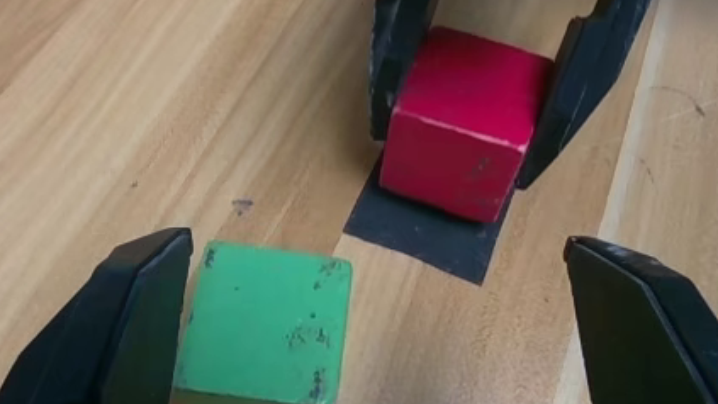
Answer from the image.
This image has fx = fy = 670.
Horizontal direction for moving the red block seen at (469, 102) to the green block seen at (262, 348)? (left/right)
Left
As seen in the frame, should the red block seen at (469, 102) be carried up or down to reach the green block seen at (262, 348)?
Down
The red block seen at (469, 102) narrower than 1.1 in?
No
